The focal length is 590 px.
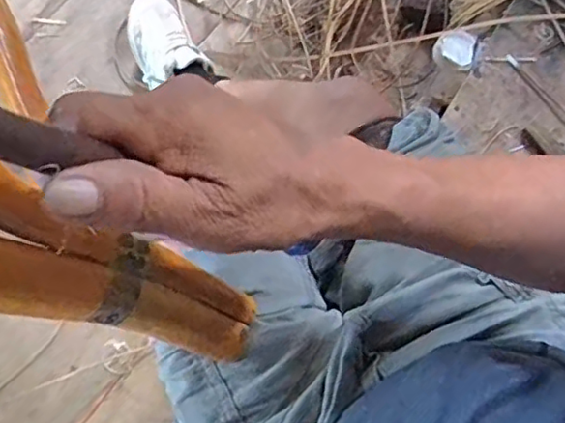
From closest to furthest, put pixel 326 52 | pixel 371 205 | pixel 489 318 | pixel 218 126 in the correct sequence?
pixel 218 126
pixel 371 205
pixel 489 318
pixel 326 52

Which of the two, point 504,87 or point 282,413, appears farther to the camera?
point 504,87

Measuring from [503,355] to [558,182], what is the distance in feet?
0.561

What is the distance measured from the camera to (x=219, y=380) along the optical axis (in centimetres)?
44.3

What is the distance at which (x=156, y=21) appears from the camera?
0.920 metres

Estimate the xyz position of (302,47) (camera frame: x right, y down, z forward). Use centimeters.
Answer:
(3.5, -28.1, 97.9)

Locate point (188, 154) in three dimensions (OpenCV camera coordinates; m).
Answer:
(-0.032, -0.021, 0.208)

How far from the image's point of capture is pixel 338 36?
100.0cm

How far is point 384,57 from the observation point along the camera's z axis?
983 millimetres

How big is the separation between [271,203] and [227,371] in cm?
25.5

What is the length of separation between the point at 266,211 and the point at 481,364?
210mm

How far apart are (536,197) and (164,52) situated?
69.9 centimetres

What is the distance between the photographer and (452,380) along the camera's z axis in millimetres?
360

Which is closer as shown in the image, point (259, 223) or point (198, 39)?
point (259, 223)

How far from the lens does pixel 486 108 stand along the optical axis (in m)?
0.663

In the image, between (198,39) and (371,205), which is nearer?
(371,205)

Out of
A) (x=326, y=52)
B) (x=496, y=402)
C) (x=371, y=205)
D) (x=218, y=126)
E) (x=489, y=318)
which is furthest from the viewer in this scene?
(x=326, y=52)

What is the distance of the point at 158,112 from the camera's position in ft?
0.680

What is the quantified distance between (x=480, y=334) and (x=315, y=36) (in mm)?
663

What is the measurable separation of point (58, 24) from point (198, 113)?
91.2 centimetres

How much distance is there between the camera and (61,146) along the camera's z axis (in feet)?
0.613

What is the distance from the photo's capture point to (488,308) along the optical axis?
48.4cm

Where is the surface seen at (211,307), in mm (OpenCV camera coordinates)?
(-45, 61, 401)
